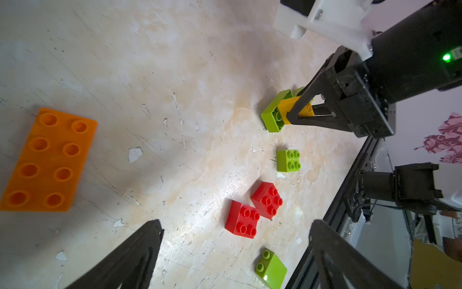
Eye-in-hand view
1. If the tall lime-green brick at (x=270, y=268) is dragged toward the orange brick at (x=42, y=185), which side of the tall lime-green brick at (x=270, y=268) leads, left or right?
a. right
b. left
b
2. Tap the orange brick at (x=42, y=185) on its side nearest the tall lime-green brick at (x=270, y=268). Does it scoot left or right as the camera sees it?
a. right
b. left
b
3. In a camera frame with z pointing forward, is the z-offset from the orange brick at (x=42, y=185) to the tall lime-green brick at (x=270, y=268) positive or negative?
a. negative
b. positive
b
